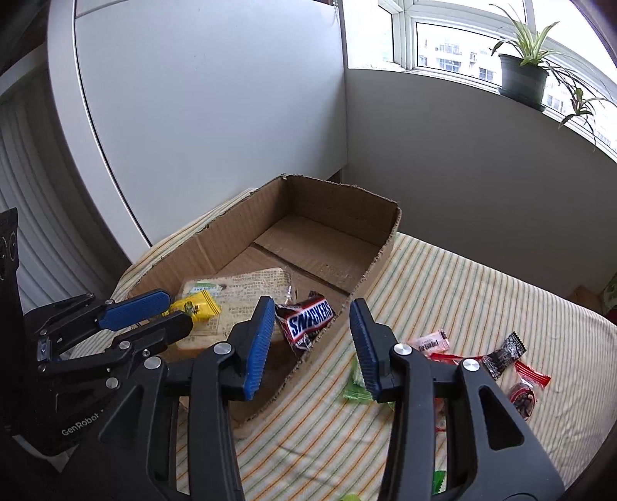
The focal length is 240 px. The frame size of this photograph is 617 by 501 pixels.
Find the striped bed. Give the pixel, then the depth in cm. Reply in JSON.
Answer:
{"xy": [463, 293], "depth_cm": 21.2}

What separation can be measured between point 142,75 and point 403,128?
59.6 cm

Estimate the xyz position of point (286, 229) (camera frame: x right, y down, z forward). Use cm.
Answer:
(-2.9, -1.8, 30.6)

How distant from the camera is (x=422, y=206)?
2.142 feet

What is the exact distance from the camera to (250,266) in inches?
10.51

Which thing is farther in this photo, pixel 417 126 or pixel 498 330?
pixel 417 126

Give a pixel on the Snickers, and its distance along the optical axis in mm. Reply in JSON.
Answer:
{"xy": [309, 318], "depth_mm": 156}

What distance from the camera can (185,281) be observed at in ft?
0.693

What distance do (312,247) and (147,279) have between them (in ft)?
0.611

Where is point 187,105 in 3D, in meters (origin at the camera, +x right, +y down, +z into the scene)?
(-0.171, -0.195, 0.263)

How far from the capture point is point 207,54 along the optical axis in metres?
0.243

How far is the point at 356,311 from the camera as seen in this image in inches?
3.99

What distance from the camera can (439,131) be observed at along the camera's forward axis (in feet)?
1.616

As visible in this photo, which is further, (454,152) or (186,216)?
(454,152)

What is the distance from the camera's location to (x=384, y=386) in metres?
0.062

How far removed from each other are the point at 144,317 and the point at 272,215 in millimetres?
209

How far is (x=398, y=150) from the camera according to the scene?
23.49 inches

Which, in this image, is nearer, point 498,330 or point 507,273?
point 498,330

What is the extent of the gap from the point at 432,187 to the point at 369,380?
65.8 cm
